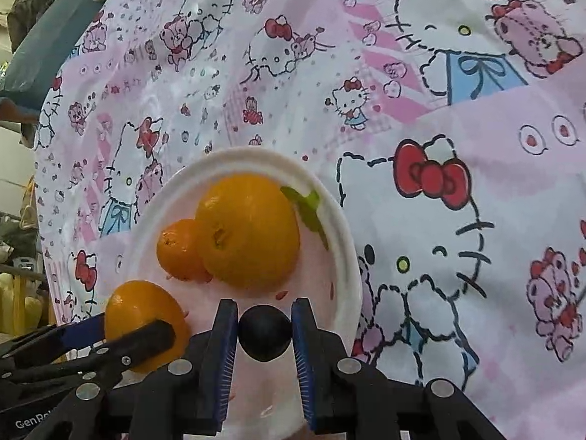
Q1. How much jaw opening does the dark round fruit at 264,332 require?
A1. about 2.2 cm

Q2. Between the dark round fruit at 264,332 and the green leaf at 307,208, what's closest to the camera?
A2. the dark round fruit

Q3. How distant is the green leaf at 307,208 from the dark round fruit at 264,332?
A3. about 8.3 cm

